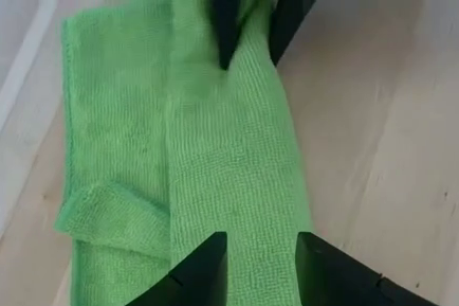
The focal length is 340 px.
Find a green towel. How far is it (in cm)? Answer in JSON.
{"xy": [185, 163], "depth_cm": 18.5}
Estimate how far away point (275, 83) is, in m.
0.189
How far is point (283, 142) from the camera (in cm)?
18.0
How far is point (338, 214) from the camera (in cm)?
17.6
